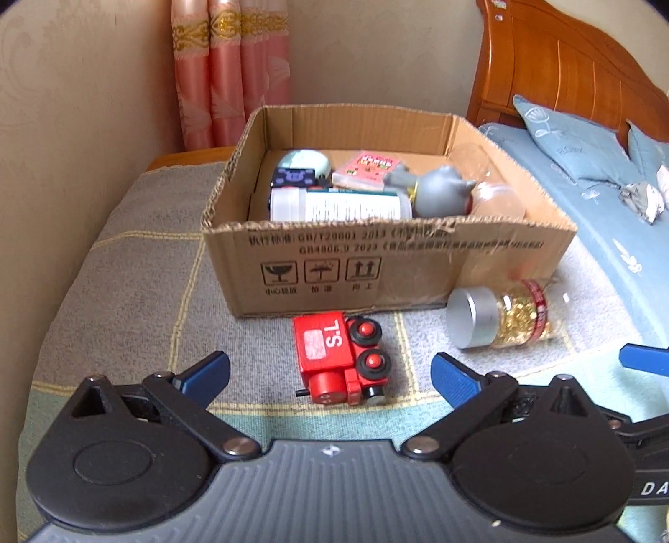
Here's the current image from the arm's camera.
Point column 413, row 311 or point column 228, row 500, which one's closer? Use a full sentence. Comparing point column 228, row 500 and point column 413, row 311, the smaller distance from the camera belongs to point column 228, row 500.
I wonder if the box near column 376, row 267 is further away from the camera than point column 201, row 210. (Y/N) N
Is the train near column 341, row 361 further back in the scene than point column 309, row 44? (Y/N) N
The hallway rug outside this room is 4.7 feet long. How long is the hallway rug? The hallway rug is 4.7 feet long.
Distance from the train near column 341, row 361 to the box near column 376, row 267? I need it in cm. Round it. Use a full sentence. The direct distance between the box near column 376, row 267 and the train near column 341, row 361 works out to 6 centimetres.
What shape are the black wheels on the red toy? The wheels are round.
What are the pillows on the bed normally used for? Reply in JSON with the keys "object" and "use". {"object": "pillow", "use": "supporting the head while resting or sleeping"}
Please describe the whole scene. An open cardboard box holding assorted small items sits on a grey cloth-covered surface beside a bed with a wooden headboard and blue bedding. A red toy vehicle and a clear jar with a silver lid lie in front of the box. The black and blue fingers of a gripper show at the bottom, and a pink curtain hangs at the back.
